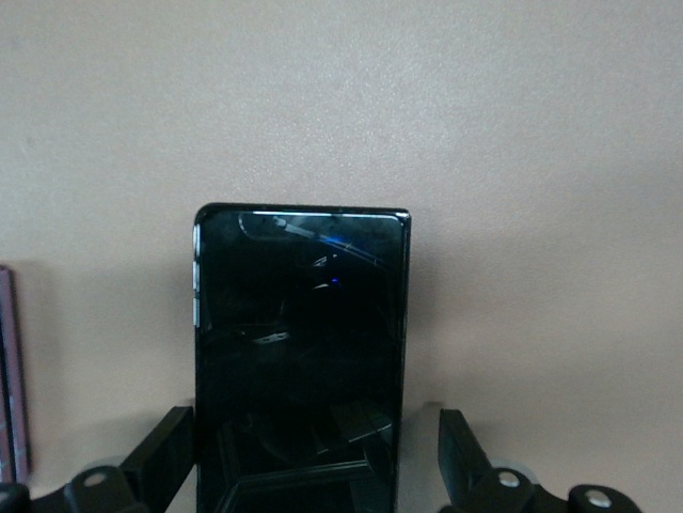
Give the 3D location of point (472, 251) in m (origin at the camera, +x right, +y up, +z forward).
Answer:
(0.045, 0.003, 0.145)

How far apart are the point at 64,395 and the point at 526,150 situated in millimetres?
186

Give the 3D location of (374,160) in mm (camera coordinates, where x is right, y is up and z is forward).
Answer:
(10, 34, 140)

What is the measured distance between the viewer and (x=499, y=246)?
14.5 centimetres

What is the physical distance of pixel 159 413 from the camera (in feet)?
0.49

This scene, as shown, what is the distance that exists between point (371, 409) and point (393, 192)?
7.3cm

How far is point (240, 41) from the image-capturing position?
0.442 ft

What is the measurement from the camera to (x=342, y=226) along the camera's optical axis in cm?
13.1

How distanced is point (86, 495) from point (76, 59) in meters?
0.13

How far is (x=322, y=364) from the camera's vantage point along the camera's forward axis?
0.445 feet

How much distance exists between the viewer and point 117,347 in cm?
14.8

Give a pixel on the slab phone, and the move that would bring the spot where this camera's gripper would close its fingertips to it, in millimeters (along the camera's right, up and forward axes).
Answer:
[301,363], offset (-4, 29, -29)

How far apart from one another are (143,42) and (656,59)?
0.559 feet

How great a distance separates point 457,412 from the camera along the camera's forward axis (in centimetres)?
14.1

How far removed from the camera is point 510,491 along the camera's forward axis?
0.326 ft
